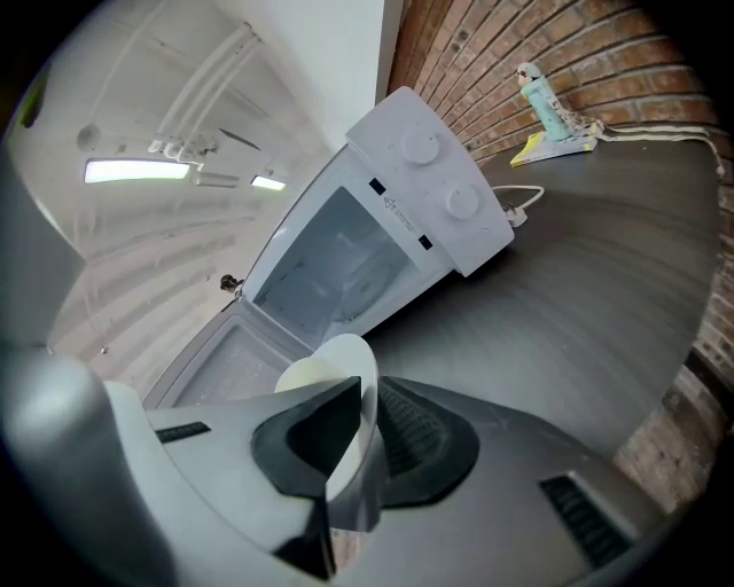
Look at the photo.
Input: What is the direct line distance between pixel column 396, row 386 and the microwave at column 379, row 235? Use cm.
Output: Looks like 46.9 centimetres.
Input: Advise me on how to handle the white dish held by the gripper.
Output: Keep a steady, gentle grip on its rim and move it slowly so it doesn't slip or tip.
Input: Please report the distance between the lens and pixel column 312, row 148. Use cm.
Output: It's roughly 338.5 centimetres from the lens.
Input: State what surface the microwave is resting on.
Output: A dark countertop.
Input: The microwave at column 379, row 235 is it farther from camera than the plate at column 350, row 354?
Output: yep
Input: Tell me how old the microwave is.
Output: I can't tell the microwave's age from a photo.
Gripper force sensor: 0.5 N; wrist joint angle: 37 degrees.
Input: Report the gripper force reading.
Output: 0.5 N.
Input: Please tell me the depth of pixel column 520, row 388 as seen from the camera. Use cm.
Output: That's 10.8 centimetres.
